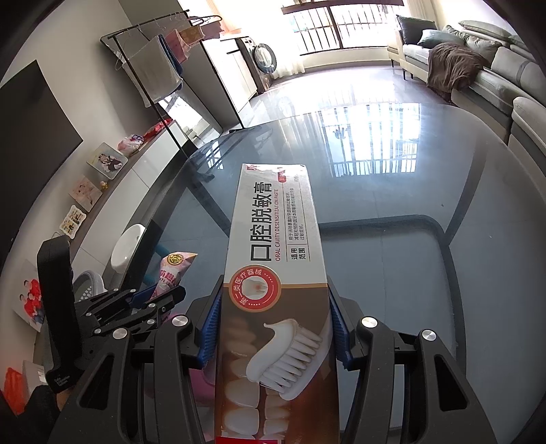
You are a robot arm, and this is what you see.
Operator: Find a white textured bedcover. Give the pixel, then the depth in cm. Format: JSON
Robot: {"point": null, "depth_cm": null}
Operator: What's the distance from my viewpoint to the surface at 219,244 (cm)? Format: JSON
Robot: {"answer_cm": 25.8}
Operator: The surface at 278,155 is how far from the surface at 343,143 (cm)? Format: JSON
Robot: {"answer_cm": 10.9}
